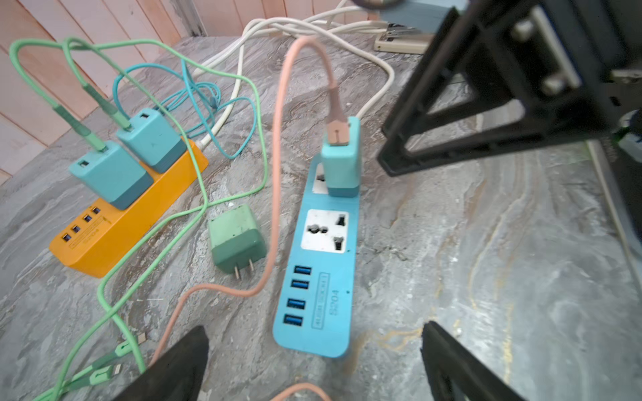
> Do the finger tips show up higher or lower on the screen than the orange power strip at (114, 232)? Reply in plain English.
The finger tips are lower in the 2D image.
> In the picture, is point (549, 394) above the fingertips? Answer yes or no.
No.
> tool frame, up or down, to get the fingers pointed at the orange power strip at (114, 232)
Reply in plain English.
In gripper coordinates, the vertical direction toward the orange power strip at (114, 232) is down.
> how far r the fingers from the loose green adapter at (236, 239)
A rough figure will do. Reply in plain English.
The distance from the fingertips to the loose green adapter at (236, 239) is 11 centimeters.
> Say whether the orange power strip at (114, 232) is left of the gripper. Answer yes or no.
yes
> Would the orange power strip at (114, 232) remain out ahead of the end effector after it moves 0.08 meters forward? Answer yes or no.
yes
